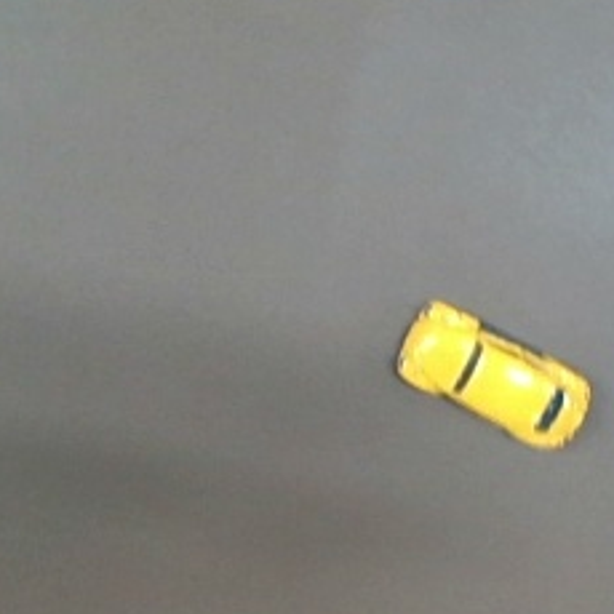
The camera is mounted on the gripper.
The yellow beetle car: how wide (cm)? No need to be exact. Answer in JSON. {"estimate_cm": 4}
